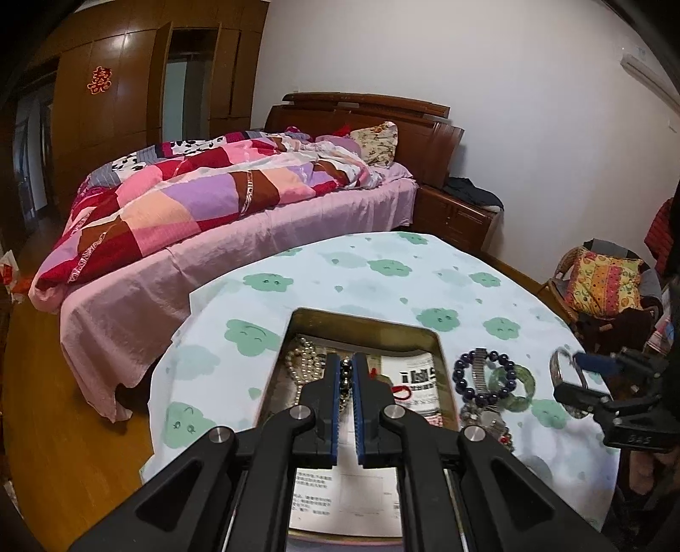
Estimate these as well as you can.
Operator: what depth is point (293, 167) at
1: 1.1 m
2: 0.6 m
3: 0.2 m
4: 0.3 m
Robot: 1
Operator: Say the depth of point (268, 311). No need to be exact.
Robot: 0.3 m
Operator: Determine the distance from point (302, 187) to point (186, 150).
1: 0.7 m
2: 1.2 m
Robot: 2
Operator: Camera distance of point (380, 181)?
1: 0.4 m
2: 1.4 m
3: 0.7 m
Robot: 2
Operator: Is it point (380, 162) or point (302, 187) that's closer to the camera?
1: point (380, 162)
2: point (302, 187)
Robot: 2
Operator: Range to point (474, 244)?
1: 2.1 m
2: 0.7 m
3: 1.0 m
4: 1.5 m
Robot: 4
